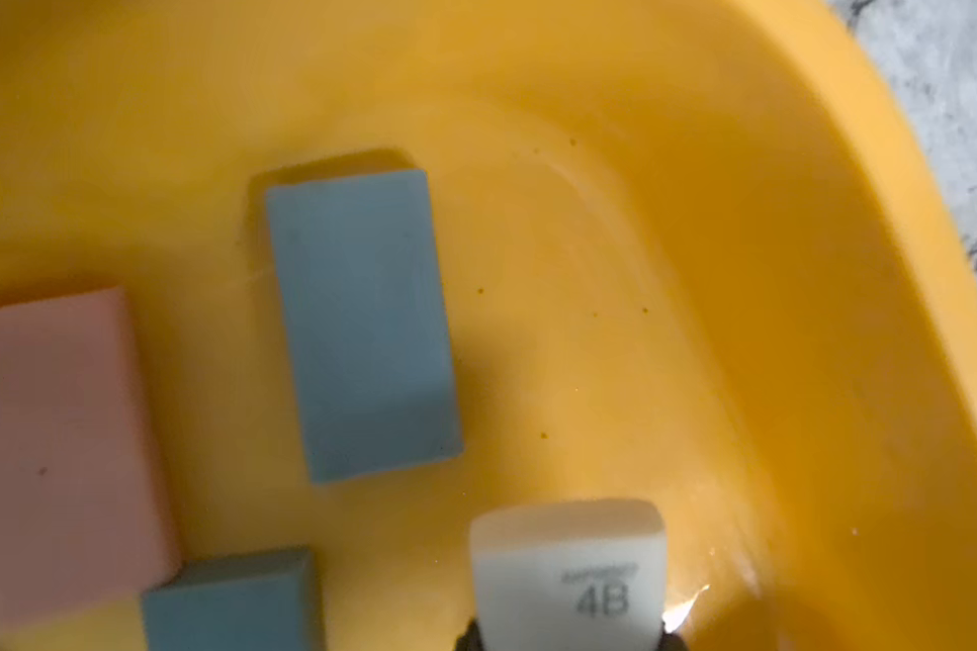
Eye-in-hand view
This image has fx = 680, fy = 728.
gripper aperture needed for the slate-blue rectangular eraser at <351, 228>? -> ~23 mm
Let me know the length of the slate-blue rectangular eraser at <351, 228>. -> ~42 mm
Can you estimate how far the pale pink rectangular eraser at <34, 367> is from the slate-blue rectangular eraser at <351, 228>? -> ~47 mm
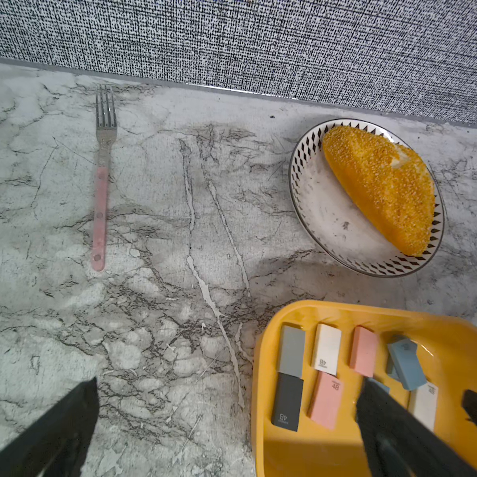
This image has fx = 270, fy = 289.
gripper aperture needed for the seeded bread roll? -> ~85 mm
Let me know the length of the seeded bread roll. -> ~146 mm
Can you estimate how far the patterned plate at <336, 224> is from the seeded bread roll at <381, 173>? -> ~74 mm
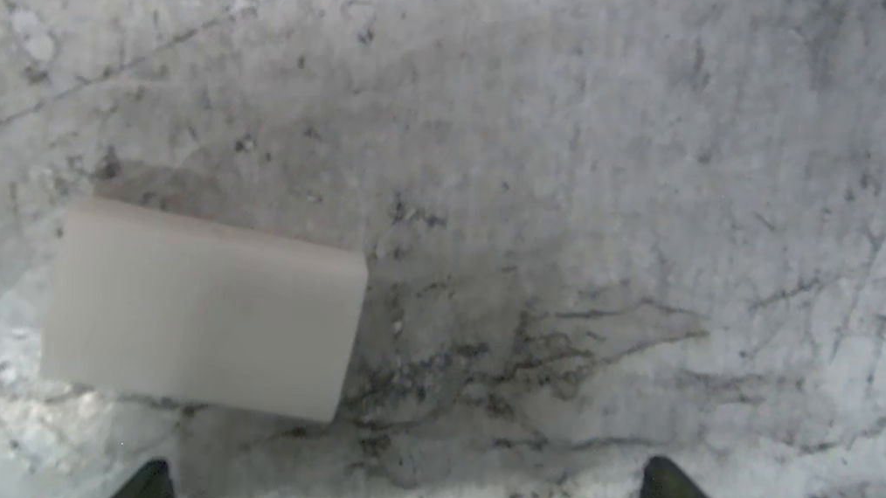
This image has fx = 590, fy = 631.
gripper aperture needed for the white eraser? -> ~26 mm
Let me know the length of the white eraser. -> ~44 mm
